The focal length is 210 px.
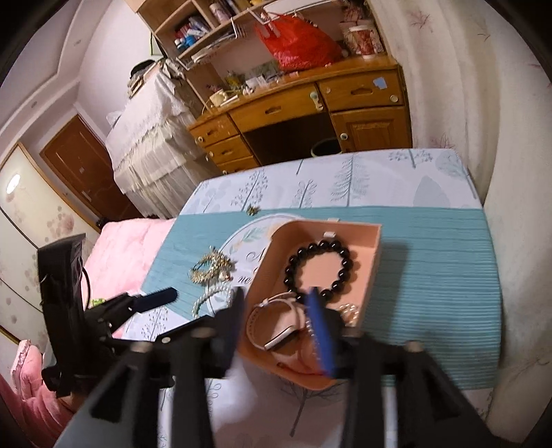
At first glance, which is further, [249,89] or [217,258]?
[249,89]

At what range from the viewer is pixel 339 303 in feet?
0.736

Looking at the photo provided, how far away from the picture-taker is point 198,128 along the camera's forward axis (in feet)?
3.519

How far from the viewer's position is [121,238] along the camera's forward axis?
1078 millimetres

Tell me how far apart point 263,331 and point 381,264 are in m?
0.164

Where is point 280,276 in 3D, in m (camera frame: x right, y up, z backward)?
(0.004, -0.051, -0.270)

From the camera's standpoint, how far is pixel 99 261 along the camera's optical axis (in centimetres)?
115.4

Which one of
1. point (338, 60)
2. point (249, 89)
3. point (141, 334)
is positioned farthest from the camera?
point (249, 89)

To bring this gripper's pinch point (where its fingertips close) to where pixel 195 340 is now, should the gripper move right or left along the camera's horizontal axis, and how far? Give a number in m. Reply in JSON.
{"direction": "left", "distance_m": 0.033}

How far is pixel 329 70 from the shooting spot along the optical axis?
0.646m

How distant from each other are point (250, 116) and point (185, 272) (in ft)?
2.832

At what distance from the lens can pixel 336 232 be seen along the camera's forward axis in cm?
24.9

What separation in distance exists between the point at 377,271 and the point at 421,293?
6.1 cm

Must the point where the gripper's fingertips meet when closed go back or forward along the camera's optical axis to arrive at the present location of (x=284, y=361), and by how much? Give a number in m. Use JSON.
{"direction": "forward", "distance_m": 0.081}

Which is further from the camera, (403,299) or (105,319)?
(403,299)

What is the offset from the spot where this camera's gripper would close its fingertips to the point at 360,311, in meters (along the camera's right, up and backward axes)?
(0.075, -0.031, -0.044)

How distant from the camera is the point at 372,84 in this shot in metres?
0.586

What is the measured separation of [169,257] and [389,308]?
446 mm

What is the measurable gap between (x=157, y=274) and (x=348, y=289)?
16.35 inches

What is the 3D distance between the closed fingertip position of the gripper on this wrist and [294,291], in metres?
0.127

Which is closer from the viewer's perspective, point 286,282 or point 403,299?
point 403,299

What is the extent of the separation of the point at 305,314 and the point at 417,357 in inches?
7.02

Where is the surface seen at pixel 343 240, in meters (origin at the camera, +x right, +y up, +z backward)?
(0.084, -0.004, -0.256)

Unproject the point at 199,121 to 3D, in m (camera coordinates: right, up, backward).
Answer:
(-0.457, 0.680, -1.049)

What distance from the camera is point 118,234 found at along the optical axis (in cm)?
116.0

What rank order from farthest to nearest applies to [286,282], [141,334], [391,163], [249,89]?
[249,89], [141,334], [391,163], [286,282]

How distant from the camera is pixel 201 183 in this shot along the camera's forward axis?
1.950 ft
